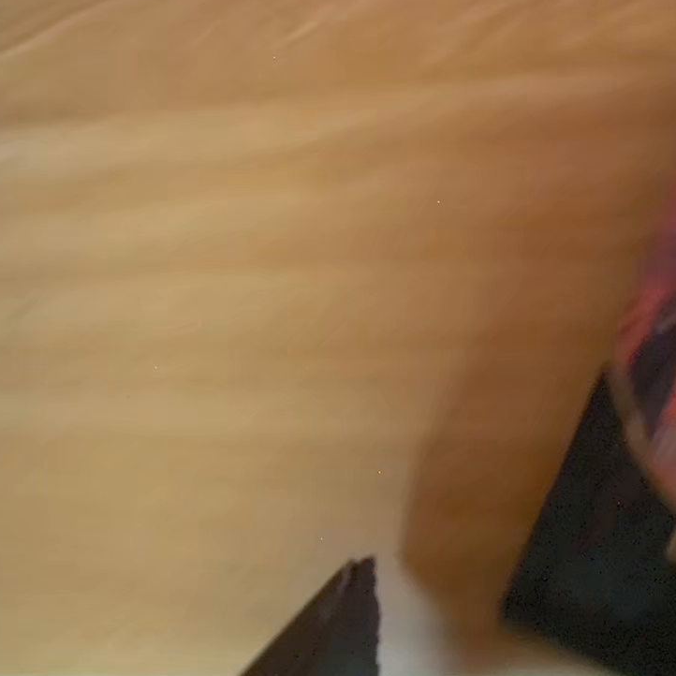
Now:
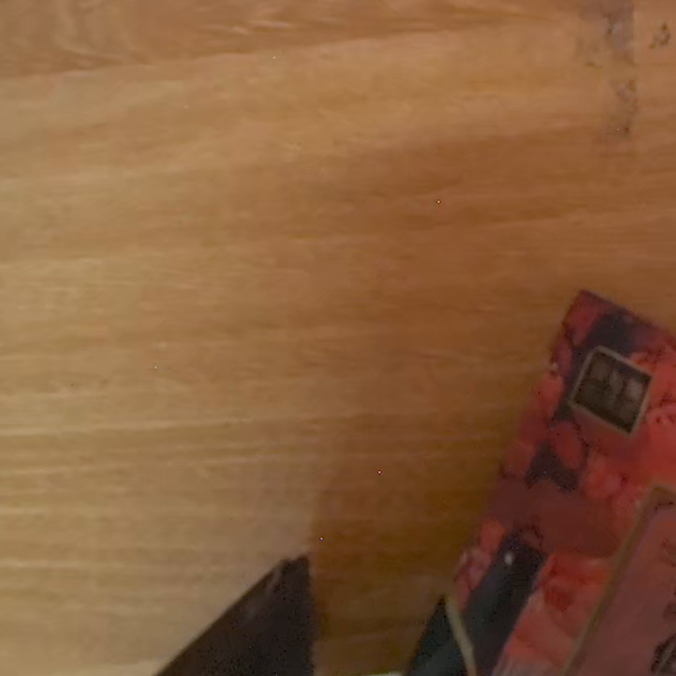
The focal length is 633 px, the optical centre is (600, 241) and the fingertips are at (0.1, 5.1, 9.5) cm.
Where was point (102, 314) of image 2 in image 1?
[292, 325]
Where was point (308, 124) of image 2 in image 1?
[480, 156]
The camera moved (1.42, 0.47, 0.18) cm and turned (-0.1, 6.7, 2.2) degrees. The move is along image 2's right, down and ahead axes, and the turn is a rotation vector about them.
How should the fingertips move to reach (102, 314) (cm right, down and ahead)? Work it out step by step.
Same point in image 1: (292, 325)
Lens distortion: small
Corrected for the turn = (292, 325) rotated by (0.1, -6.7, -2.2) degrees = (198, 344)
Disparity in x = 198 − 102 = 96 px
Pixels from centre = 198 − 600 = -402 px
Depth = (focal length × move right − pixels from centre × move ahead) ÷ disparity = (633 × 1.42 − (-402) × 0.18) ÷ 96 = (898.86 − (-72.36)) ÷ 96 = 971.22 ÷ 96 = 10.1 cm
Right of the camera = (x − centre x) × depth ÷ focal length = (102 − 600) × 10.1 ÷ 633 = -7.9 cm
Down from the camera = (y − centre y) × depth ÷ focal length = (314 − 241) × 10.1 ÷ 633 = 1.2 cm
From the fingertips = (right, down, depth) − fingertips = (-7.9, 1.2, 10.1) − (0.1, 5.1, 9.5) = (-8.0, -3.9, 0.6) cm
Would closing now pinch that exact spot? no
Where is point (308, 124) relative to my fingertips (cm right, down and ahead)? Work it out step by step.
Same point in image 1: (480, 156)
Lens distortion: small
Corrected for the turn = (480, 156) rotated by (0.1, -6.7, -2.2) degrees = (398, 159)
Disparity in x = 398 − 308 = 90 px
Pixels from centre = 398 − 600 = -202 px
Depth = (focal length × move right − pixels from centre × move ahead) ÷ disparity = (633 × 1.42 − (-202) × 0.18) ÷ 90 = (898.86 − (-36.36)) ÷ 90 = 935.22 ÷ 90 = 10.4 cm
Right of the camera = (x − centre x) × depth ÷ focal length = (308 − 600) × 10.4 ÷ 633 = -4.8 cm
Down from the camera = (y − centre y) × depth ÷ focal length = (124 − 241) × 10.4 ÷ 633 = -1.9 cm
From the fingertips = (right, down, depth) − fingertips = (-4.8, -1.9, 10.4) − (0.1, 5.1, 9.5) = (-4.9, -7.0, 0.9) cm
Would closing now pinch that exact spot? no
